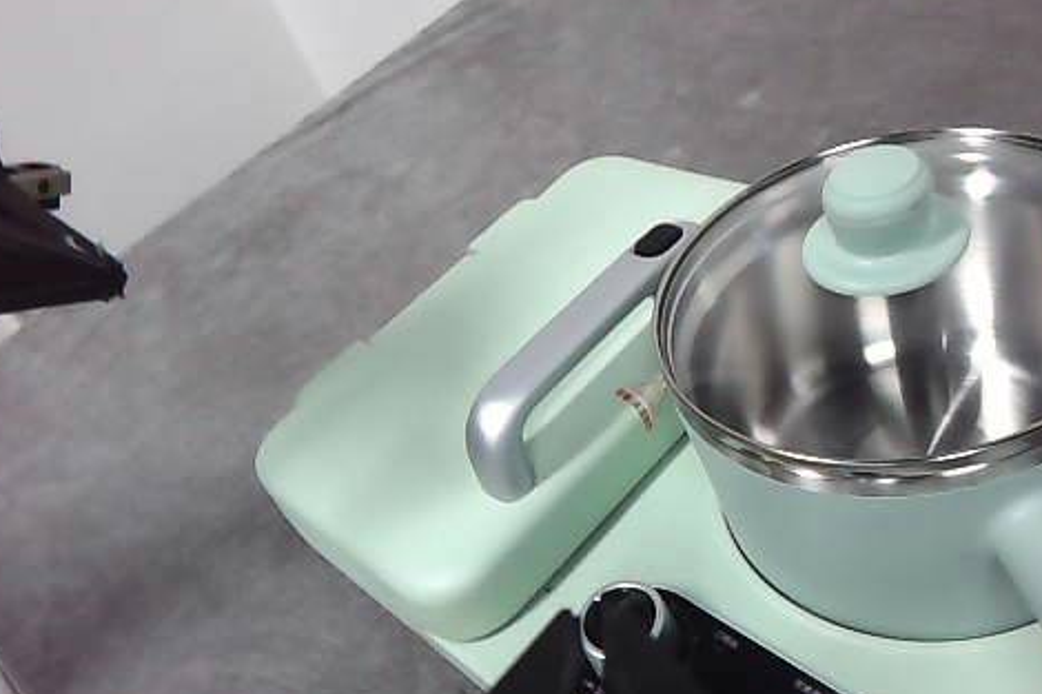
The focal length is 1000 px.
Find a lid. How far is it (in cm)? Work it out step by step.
Pixel: (921, 307)
Edges: (883, 139), (952, 482)
Span in pixels = sqrt((952 - 883)^2 + (482 - 139)^2) = 350 px
Real span: about 9.9 cm
Distance from the camera = focal length * real span / span in pixels = 1000 * 9.9 / 350 = 28.3 cm
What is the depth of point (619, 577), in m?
0.384
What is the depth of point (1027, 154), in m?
0.308
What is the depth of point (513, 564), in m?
0.377
